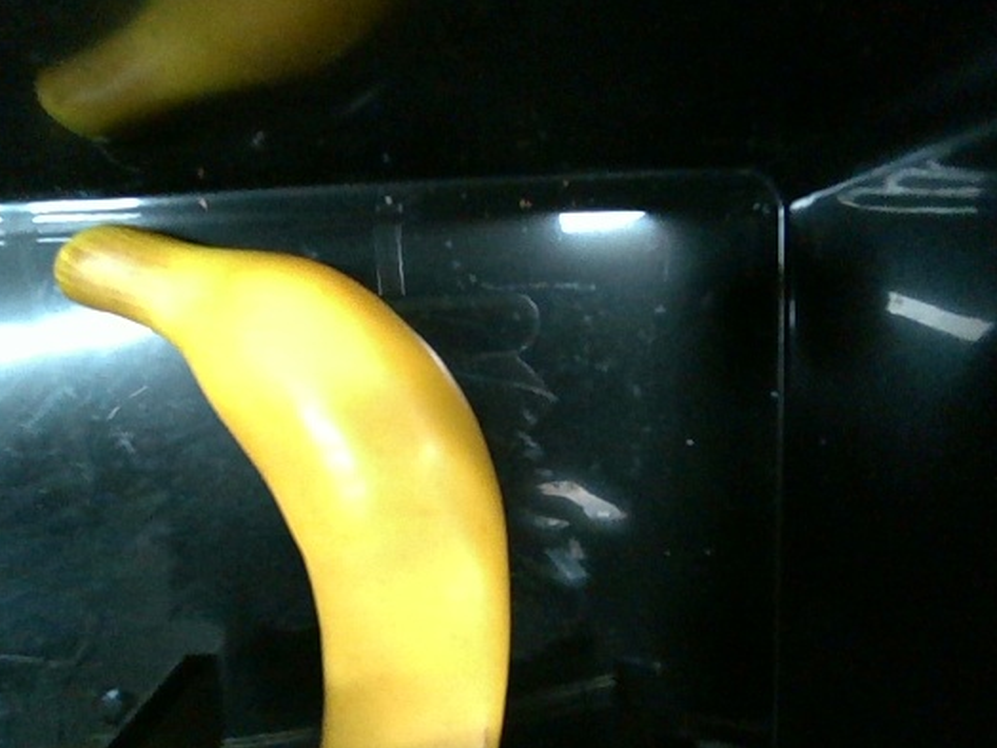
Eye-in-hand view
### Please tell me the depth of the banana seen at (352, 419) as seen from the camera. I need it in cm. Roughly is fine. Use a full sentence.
The banana seen at (352, 419) is at a depth of 12 cm.

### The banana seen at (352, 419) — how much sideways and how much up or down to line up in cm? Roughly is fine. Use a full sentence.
Lining the jaws up with the banana seen at (352, 419) requires a translation of 1 cm left and 7 cm up.

